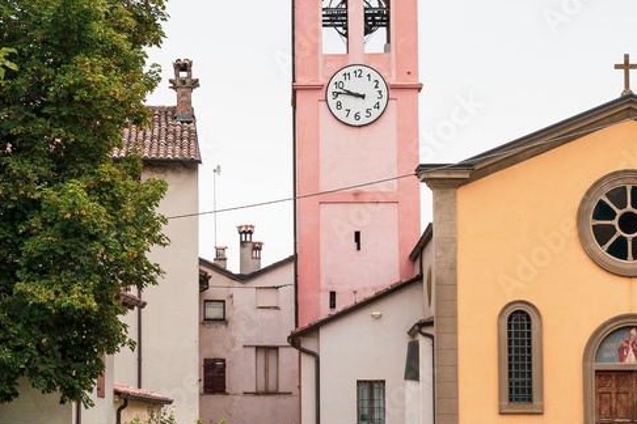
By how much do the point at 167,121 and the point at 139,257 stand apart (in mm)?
17434

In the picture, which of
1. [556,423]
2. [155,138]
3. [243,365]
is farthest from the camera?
[243,365]

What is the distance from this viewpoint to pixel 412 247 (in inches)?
1342

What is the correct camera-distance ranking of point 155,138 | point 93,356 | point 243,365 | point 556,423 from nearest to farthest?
point 93,356 < point 556,423 < point 155,138 < point 243,365

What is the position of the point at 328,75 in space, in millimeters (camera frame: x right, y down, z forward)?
(263, -3738, 34412)

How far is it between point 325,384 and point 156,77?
48.4ft

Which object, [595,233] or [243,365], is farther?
[243,365]

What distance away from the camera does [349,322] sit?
2965 centimetres

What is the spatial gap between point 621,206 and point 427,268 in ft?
14.9

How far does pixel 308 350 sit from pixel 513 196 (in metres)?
6.84

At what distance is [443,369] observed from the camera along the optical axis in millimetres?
25659

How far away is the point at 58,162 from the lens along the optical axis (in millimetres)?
15473

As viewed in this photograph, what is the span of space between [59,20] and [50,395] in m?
5.19

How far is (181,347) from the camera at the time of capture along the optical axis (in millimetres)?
30483

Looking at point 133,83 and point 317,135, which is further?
point 317,135

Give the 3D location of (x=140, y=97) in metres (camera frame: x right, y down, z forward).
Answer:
(-2.23, -1.44, 15.70)

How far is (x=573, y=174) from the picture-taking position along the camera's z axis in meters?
26.4

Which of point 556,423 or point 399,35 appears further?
point 399,35

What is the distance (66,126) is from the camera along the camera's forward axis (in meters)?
15.3

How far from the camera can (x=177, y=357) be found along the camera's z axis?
1198 inches

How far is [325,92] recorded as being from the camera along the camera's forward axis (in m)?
34.3

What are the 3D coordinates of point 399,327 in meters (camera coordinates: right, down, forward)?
(1.87, 2.71, 29.54)

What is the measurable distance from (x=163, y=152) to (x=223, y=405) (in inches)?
451
